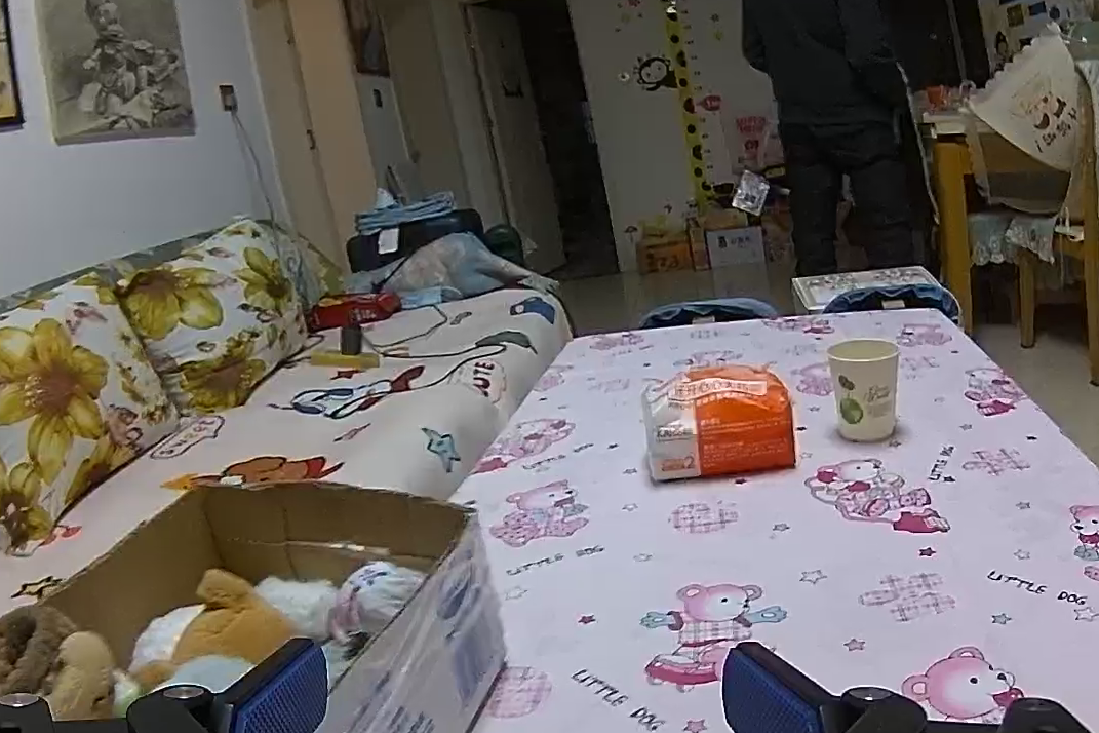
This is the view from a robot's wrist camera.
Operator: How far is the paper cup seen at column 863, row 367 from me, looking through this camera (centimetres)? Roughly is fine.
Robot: ~56 cm
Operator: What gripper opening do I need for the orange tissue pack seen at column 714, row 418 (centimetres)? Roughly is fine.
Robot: ~11 cm
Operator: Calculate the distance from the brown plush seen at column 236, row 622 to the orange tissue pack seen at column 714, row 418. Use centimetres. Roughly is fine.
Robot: ~39 cm
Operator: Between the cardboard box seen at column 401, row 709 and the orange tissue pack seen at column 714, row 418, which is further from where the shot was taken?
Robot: The orange tissue pack
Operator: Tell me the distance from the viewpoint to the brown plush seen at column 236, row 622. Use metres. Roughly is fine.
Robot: ~0.30 m
